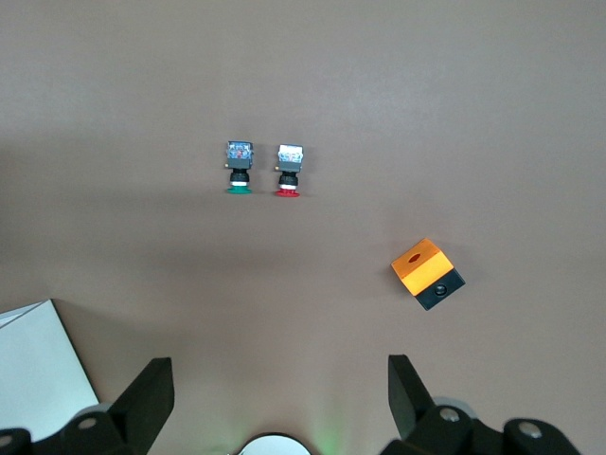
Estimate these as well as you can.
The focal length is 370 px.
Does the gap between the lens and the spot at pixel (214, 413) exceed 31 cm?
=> Yes
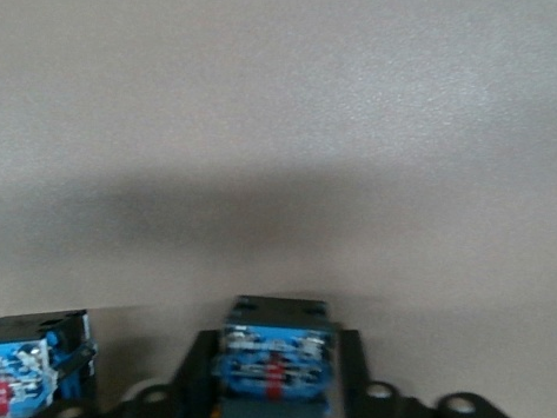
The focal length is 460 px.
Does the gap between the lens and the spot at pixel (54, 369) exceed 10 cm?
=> Yes
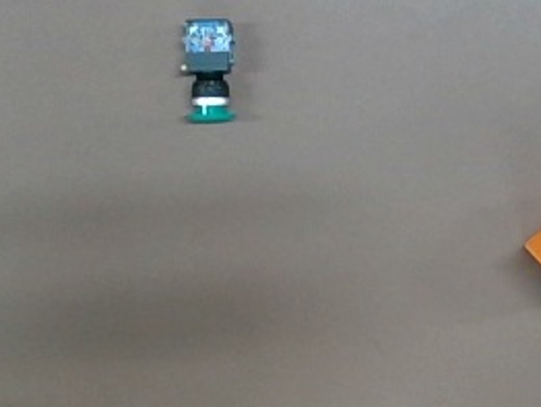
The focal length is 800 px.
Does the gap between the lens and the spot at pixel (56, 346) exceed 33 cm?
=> Yes
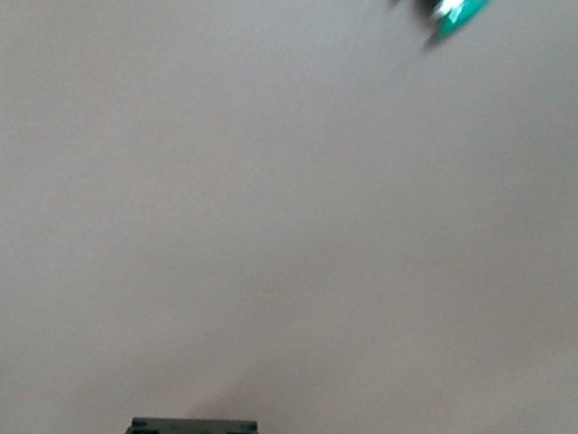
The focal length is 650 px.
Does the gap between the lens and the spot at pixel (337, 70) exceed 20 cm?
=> Yes
